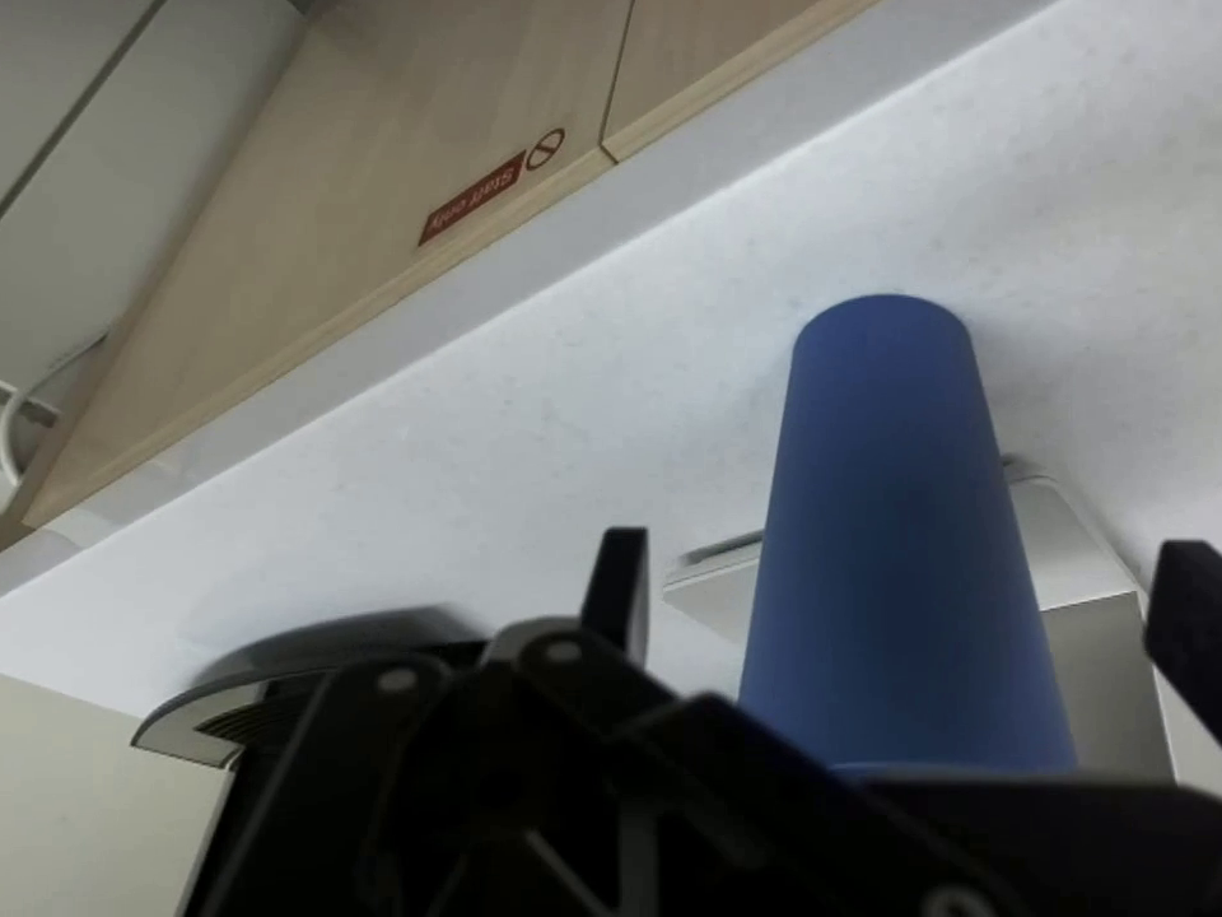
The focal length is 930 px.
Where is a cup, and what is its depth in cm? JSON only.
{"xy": [889, 511], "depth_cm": 23.4}
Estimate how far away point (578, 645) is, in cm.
11.6
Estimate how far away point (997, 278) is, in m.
0.279
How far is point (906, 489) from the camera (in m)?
0.238
